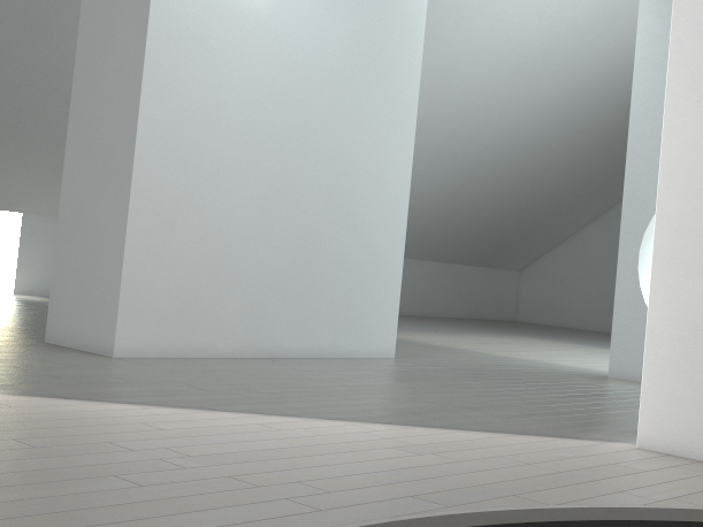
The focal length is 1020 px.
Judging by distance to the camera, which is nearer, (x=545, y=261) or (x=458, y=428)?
(x=458, y=428)

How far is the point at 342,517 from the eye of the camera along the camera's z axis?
8.71ft

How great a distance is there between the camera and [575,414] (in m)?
5.45

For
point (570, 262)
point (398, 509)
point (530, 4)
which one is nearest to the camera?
point (398, 509)

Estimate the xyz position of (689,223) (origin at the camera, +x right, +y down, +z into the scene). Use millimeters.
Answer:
(1416, -170, 4416)

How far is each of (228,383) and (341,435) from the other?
53.2 inches

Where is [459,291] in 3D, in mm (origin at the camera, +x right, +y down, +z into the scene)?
(1828, 473, 17618)

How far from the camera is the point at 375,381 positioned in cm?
603

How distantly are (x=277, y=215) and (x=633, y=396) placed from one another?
2.58m

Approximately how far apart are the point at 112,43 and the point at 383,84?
2.25 metres

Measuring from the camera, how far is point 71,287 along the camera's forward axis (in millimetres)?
6095

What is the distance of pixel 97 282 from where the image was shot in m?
5.93

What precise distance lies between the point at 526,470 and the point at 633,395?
3469mm

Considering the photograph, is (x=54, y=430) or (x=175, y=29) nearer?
(x=54, y=430)

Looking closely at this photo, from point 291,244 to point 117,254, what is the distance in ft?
4.63

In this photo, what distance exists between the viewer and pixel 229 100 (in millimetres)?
6337

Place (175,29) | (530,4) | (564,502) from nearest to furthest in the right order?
(564,502)
(175,29)
(530,4)

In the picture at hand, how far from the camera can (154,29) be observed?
5.84 metres

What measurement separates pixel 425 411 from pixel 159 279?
1934 mm

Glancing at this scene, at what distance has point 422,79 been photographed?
11868 millimetres

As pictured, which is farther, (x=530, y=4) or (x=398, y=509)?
(x=530, y=4)

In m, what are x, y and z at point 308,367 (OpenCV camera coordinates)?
(-0.27, 0.65, 6.42)

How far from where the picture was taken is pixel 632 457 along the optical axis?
13.8 feet
